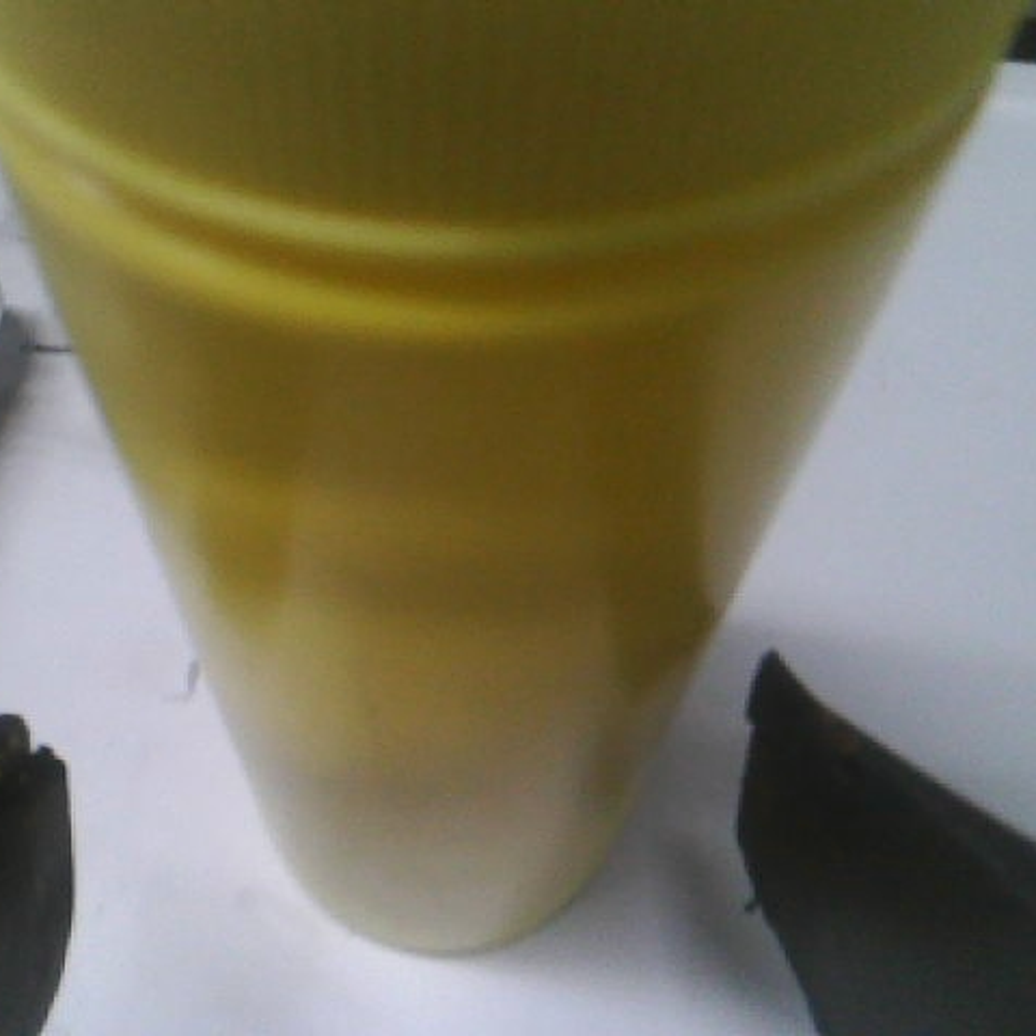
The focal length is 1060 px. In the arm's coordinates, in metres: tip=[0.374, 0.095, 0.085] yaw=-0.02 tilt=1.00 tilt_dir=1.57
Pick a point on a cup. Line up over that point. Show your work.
Cup: pixel (465, 303)
Going straight down, the gripper lands at: (402, 785)
Gap right in the picture ≈ 0.007 m
Gap up in the picture ≈ 0.000 m
Picture right, in the arm's axes = (cos(yaw), sin(yaw)) = (cos(-0.02), sin(-0.02)) = (1.000, -0.020)
Picture up, in the arm's axes = (-sin(yaw), cos(yaw)) = (0.020, 1.000)
Move = gap right × picture right + gap up × picture up = 0.007 × (1.000, -0.020) + 0.000 × (0.020, 1.000) = (0.007, 0.000) m
Goal = tip + move = (0.374, 0.095) + (0.007, 0.000) = (0.381, 0.095) m
Length of the move = √(0.007² + 0.000²) = 0.007 m
Lined up before moving (within 0.02 m)? 0.007 < 0.02, so yes
